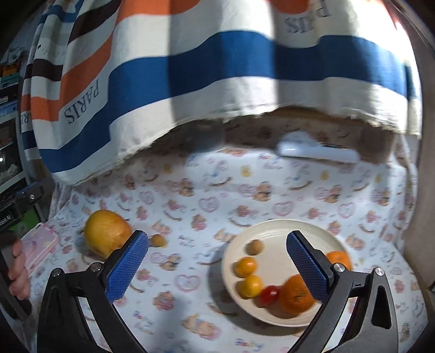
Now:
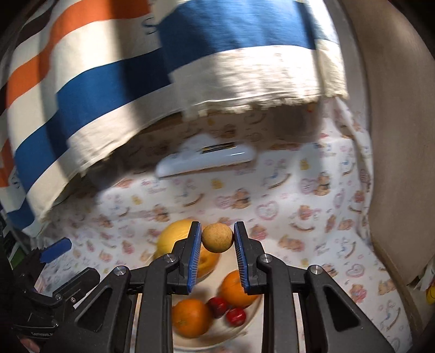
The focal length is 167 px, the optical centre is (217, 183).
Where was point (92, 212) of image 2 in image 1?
[173, 173]
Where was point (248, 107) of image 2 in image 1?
[378, 125]
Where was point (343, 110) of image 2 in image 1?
[404, 146]
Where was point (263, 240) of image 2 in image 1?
[336, 236]
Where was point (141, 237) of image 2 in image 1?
[224, 214]
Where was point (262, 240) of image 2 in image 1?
[335, 236]
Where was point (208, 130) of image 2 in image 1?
[307, 131]
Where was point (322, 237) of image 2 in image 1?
[376, 241]
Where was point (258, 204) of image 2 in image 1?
[342, 202]
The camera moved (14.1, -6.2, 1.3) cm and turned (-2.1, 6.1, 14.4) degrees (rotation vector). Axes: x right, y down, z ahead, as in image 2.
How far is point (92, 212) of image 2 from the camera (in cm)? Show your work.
In image 1: (173, 173)
Lens distortion: too large to triangulate
Depth by eye ≈ 26.2 cm
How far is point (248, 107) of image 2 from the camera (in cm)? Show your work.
In image 1: (378, 125)
Lens distortion: too large to triangulate
Depth by eye ≈ 13.2 cm
